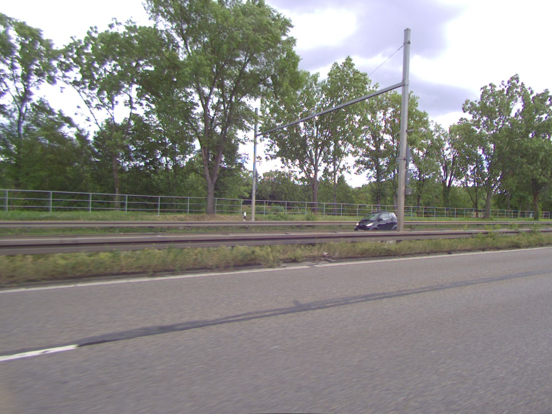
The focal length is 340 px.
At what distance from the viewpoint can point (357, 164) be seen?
42.2m

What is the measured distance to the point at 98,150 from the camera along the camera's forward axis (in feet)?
101

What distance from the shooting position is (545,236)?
1688 cm

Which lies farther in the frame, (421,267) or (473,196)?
(473,196)

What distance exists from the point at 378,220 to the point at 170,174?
17.4m

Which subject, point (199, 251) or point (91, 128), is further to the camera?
point (91, 128)

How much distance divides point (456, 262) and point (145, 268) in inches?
329

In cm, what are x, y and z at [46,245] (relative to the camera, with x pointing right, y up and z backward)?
(-488, -80, -746)

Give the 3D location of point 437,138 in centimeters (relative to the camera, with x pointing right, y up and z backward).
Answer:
(2246, 909, -4613)

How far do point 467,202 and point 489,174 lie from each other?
1912cm

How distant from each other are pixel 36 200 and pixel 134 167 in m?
8.06

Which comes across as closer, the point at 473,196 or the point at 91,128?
the point at 91,128

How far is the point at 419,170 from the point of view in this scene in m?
42.8

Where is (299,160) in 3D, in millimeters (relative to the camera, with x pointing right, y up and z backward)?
(2520, 4663, -35478)

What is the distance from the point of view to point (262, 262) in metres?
9.16

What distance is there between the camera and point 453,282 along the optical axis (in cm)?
686

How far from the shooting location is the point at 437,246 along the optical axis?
12.7 meters

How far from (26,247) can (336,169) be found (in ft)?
111

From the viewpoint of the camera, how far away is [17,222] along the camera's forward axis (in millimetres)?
17367

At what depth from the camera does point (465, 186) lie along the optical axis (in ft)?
172

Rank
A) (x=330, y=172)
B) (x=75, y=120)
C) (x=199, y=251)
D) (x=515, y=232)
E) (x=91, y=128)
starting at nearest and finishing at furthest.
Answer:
(x=199, y=251), (x=515, y=232), (x=75, y=120), (x=91, y=128), (x=330, y=172)

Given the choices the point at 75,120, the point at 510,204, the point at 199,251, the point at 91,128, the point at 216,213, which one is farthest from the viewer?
the point at 510,204

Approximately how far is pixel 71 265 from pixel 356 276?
6.06m
